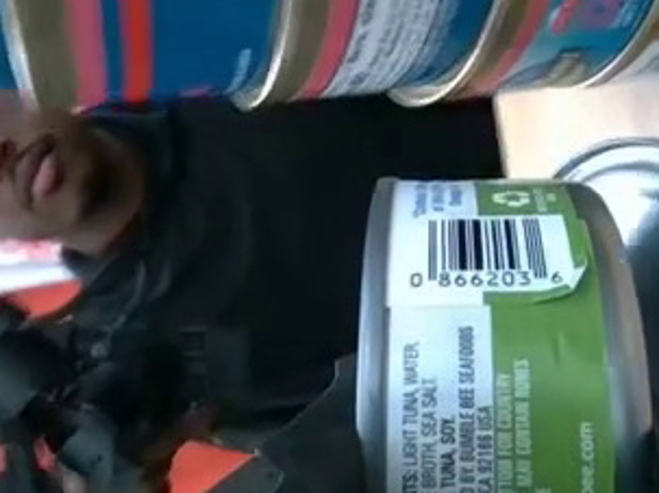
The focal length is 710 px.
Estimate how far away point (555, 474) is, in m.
0.078
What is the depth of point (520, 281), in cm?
8.7
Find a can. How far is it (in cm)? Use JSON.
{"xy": [505, 420], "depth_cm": 7.9}
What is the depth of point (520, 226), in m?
0.093
